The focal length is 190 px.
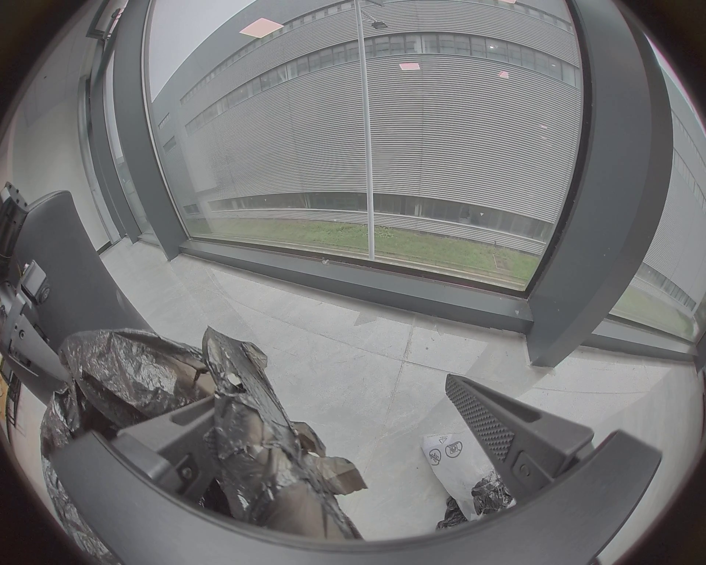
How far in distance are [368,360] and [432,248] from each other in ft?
0.900

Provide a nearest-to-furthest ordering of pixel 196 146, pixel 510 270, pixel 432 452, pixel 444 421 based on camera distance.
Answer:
pixel 432 452, pixel 444 421, pixel 510 270, pixel 196 146

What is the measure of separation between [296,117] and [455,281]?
0.515 metres

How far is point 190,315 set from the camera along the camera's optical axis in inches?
18.03

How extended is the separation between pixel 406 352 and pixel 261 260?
48.5 cm

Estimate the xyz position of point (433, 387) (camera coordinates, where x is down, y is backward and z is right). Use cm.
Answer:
(17.7, -28.9, 13.8)

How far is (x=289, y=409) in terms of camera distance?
278 mm

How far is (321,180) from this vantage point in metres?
0.405

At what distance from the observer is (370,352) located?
35.5 centimetres

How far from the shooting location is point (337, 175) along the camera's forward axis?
0.386 metres

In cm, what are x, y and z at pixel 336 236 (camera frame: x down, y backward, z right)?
(-12.2, -48.7, -4.3)

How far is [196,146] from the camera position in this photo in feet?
1.498

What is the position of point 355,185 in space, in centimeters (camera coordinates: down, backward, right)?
(-21.2, -38.4, 0.7)

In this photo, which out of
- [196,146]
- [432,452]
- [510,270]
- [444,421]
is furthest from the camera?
[196,146]

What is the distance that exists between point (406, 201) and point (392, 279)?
0.576 ft

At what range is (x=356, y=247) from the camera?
0.485 meters

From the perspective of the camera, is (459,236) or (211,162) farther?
(211,162)

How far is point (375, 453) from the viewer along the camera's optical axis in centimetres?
21.9

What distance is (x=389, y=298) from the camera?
425mm

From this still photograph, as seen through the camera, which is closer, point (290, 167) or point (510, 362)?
point (510, 362)

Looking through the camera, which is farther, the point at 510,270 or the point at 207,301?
the point at 207,301

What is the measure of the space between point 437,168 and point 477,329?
33.5 cm

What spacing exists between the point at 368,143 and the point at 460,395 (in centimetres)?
40.7
